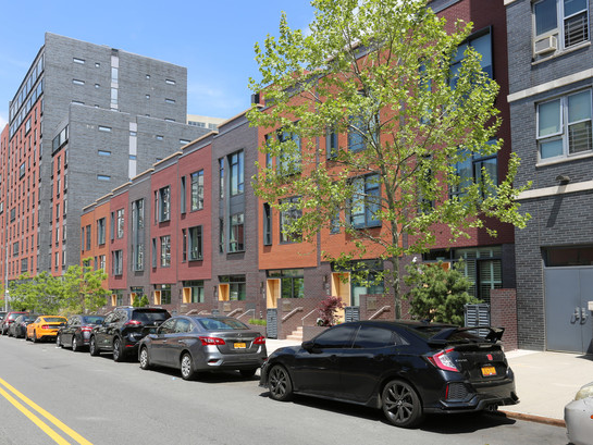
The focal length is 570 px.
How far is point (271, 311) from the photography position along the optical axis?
23920 millimetres

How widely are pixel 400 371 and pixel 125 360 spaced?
1224cm

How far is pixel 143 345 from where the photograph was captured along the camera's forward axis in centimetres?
1560

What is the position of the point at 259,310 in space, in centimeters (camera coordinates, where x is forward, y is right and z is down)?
(2859, -185, 442)

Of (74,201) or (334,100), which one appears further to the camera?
(74,201)

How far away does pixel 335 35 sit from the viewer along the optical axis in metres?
13.3

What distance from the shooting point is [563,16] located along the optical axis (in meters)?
15.3

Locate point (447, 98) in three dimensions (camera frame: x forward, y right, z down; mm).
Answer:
(12702, 3397, -2786)

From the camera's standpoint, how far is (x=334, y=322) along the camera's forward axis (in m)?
20.8

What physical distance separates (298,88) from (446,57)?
3.91m

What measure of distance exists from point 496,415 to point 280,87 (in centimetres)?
895

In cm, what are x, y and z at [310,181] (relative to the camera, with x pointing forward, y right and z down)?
(1349, 34, -98)

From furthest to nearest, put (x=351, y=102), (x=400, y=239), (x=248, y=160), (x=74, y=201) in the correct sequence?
(x=74, y=201) → (x=248, y=160) → (x=400, y=239) → (x=351, y=102)

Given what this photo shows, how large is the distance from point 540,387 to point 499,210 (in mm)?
3824

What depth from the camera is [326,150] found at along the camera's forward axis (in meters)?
23.6

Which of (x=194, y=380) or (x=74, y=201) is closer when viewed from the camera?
(x=194, y=380)

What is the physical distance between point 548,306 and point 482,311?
1.70 m

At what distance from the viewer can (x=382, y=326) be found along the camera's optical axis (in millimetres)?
8988

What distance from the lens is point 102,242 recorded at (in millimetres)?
55175

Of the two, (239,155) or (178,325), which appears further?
(239,155)

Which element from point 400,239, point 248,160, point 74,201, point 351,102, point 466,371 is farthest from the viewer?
point 74,201

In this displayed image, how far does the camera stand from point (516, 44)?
16.3 m

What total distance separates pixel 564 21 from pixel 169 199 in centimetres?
3070
